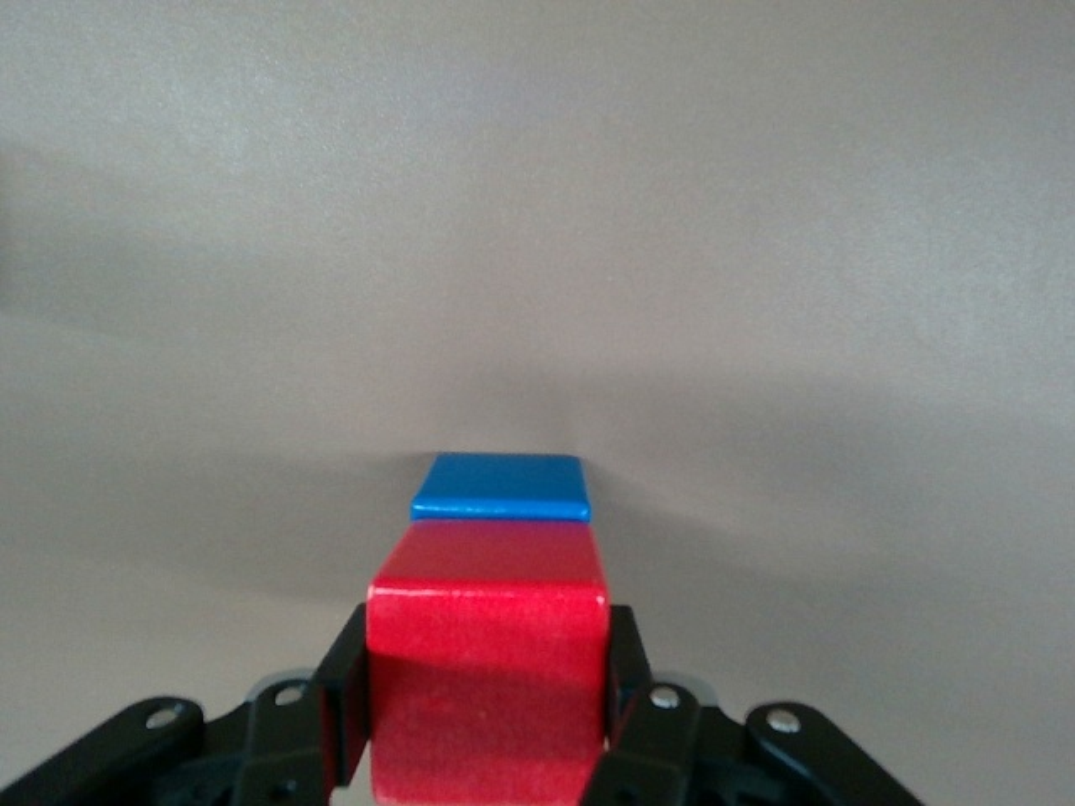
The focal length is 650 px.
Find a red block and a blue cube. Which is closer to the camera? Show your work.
Red block: at (486, 664), depth ≈ 13.9 cm
Blue cube: at (504, 486), depth ≈ 19.4 cm
Depths: 13.9 < 19.4
Closer to the camera: red block
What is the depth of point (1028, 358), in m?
0.220
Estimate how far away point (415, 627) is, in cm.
14.0
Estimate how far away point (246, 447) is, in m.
0.222
